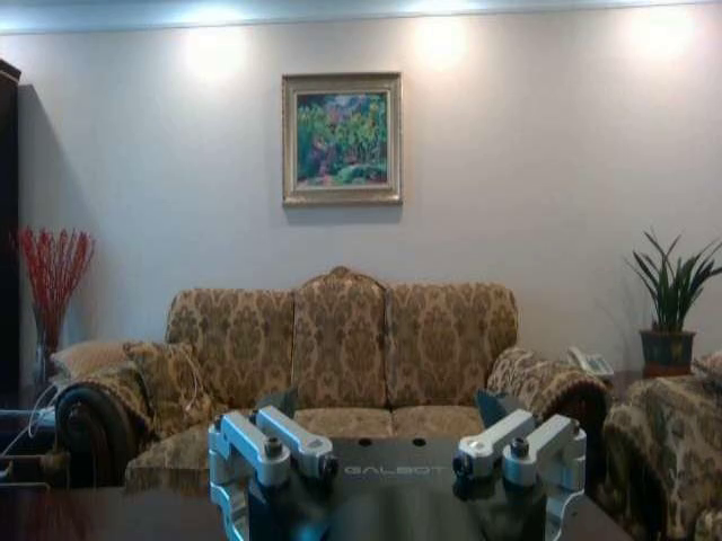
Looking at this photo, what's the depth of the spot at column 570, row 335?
2.38 m

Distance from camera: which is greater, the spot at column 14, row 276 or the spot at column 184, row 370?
the spot at column 14, row 276

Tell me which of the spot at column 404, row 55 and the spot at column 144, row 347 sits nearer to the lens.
the spot at column 144, row 347

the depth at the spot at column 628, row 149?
2.39 m

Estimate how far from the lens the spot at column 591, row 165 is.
2.39 m

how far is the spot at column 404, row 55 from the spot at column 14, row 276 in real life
2.82 m

